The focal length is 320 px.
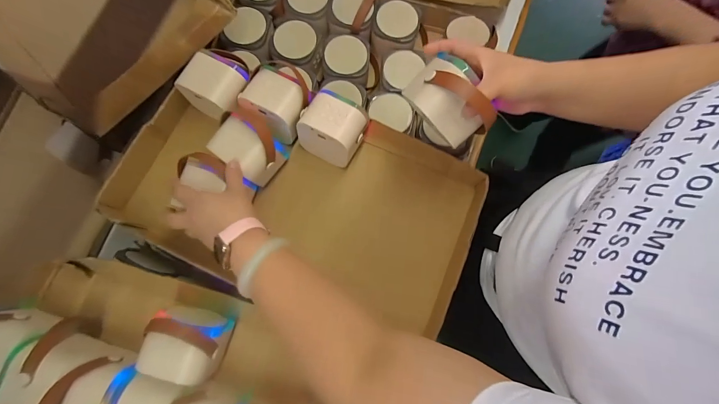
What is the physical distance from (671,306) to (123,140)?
0.719m

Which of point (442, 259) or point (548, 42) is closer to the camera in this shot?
point (442, 259)

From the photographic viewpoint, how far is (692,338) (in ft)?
0.487

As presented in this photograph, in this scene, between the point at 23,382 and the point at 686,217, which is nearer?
the point at 686,217

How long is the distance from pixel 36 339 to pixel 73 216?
0.435 meters

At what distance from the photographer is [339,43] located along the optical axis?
1.897 feet

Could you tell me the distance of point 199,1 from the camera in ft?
1.450

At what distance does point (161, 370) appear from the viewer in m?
0.386

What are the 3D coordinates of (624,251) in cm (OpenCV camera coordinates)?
(16.5, 3.1, 19.5)

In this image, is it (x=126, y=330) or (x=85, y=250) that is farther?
(x=85, y=250)

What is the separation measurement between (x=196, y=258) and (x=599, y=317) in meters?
0.535

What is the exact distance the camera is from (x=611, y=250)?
20.1cm

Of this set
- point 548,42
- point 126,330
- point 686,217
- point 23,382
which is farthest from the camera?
point 548,42

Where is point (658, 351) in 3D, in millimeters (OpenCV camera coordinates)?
(149, 74, 155)

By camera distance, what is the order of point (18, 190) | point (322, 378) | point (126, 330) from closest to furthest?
point (322, 378) < point (126, 330) < point (18, 190)

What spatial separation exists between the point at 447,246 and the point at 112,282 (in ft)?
1.682

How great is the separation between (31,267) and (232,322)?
525 millimetres

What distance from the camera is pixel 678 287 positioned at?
163 millimetres

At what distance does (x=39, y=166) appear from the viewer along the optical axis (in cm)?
69.9

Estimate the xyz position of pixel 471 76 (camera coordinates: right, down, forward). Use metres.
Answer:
(0.123, -0.138, 0.346)

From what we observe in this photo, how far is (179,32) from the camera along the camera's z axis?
44.5 centimetres

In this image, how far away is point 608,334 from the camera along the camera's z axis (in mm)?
178

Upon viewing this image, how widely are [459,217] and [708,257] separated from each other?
0.347m
